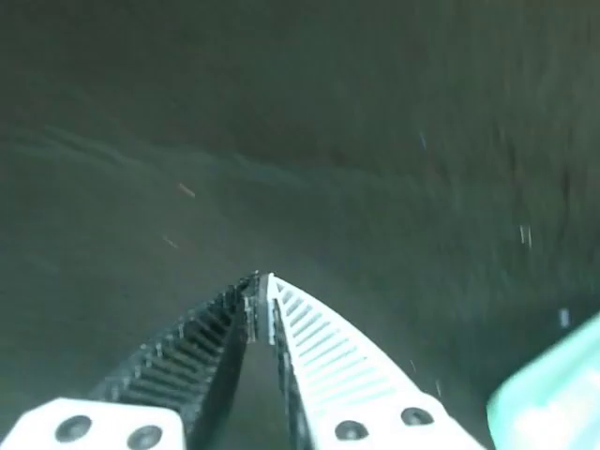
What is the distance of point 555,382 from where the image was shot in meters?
0.218

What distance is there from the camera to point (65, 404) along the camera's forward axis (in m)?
0.076

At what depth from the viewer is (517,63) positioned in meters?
0.189

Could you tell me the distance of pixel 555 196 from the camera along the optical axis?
20.2 centimetres

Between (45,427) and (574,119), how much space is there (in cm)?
22.3

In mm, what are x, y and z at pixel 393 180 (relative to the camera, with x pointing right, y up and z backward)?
(46, 24, -206)

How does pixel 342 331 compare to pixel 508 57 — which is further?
pixel 508 57

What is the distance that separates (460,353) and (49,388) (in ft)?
0.770

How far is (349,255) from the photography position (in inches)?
8.54

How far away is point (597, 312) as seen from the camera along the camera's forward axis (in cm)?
21.6

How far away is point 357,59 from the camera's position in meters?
0.193

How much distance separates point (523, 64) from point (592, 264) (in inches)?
4.06

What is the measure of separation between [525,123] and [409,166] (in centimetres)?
5.5

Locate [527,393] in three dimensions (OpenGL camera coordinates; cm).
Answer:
(12.0, -8.6, -22.3)

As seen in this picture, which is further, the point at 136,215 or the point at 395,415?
the point at 136,215

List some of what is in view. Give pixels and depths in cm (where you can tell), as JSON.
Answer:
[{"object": "pouch", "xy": [553, 395]}, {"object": "table cover", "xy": [328, 141], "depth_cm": 20.3}]

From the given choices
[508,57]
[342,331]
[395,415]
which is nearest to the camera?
[395,415]

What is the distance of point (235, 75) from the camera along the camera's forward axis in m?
0.198
